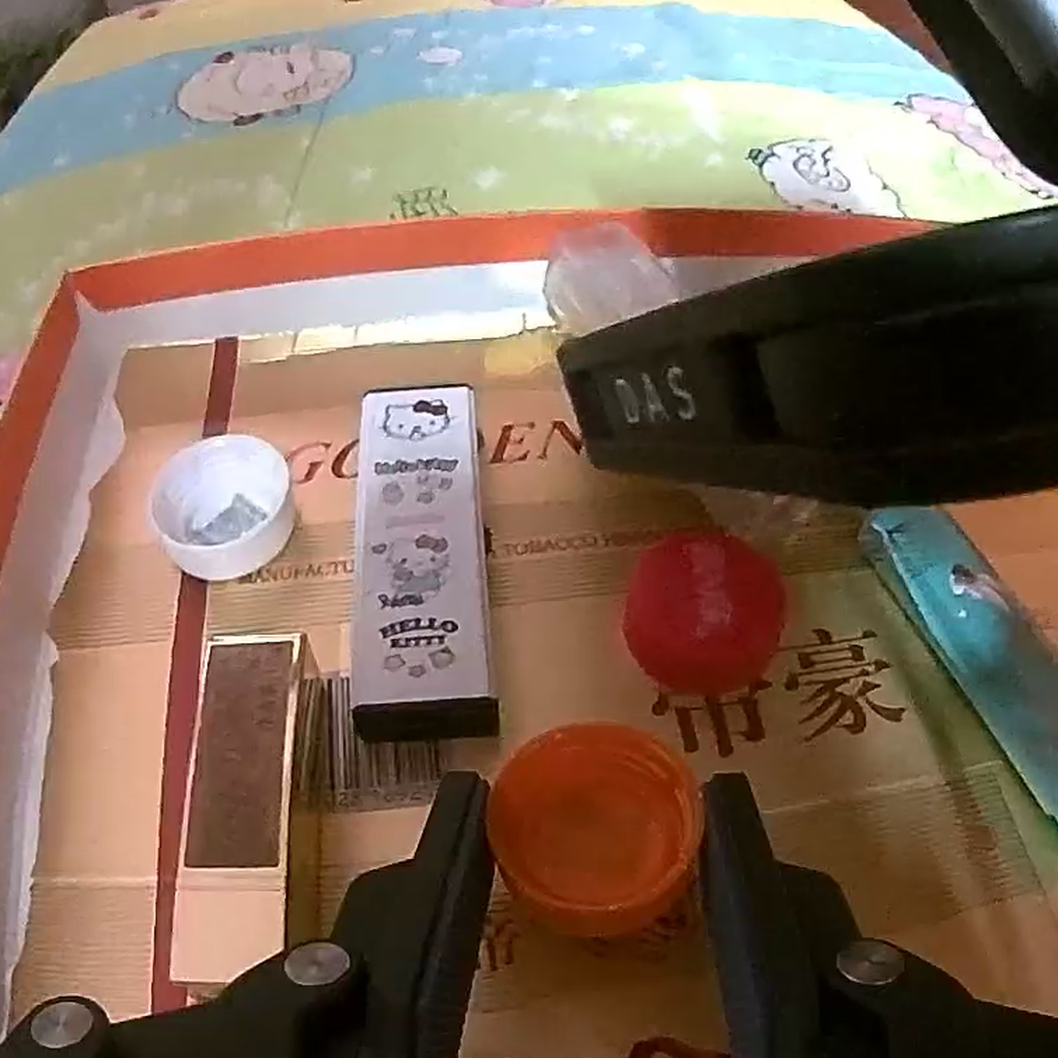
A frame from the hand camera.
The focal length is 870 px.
[request] In photo terms, if a rope tied to the red cap at (705, 604) is pulled leftwards, does the red cap at (705, 604) move away from the centre or toward the centre? Answer in JSON.
[reply] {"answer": "toward the centre"}
[request] If this image were displayed mirrored, would the red cap at (705, 604) show up on the right or left half? Answer in JSON.
[reply] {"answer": "left"}
